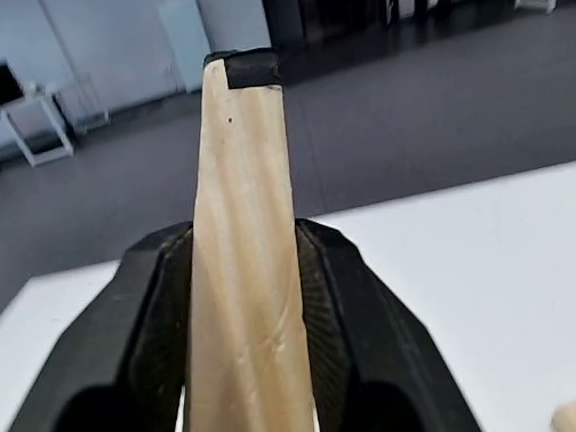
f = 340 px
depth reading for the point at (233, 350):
76mm
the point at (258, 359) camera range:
75mm
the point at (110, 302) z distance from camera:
59mm
